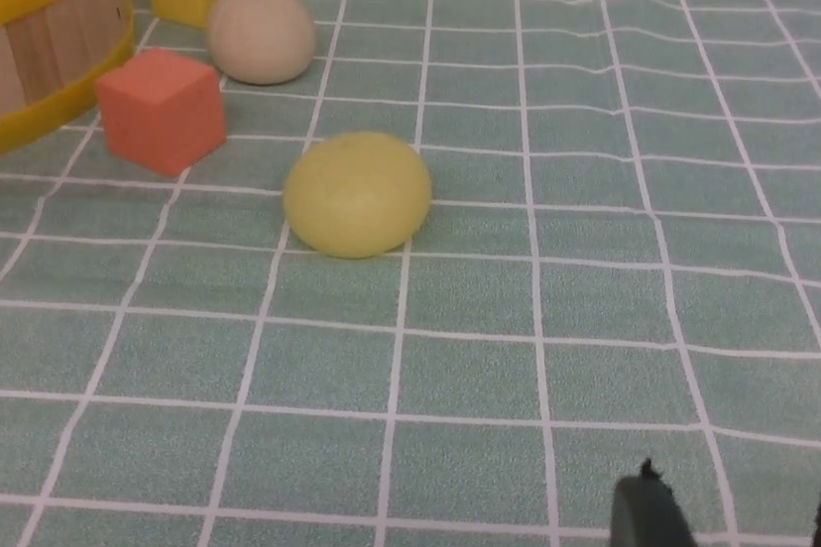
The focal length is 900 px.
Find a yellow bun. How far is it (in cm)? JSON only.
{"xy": [356, 194], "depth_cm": 29.6}
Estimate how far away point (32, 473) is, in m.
0.244
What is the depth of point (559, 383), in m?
0.274
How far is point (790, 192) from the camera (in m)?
0.337
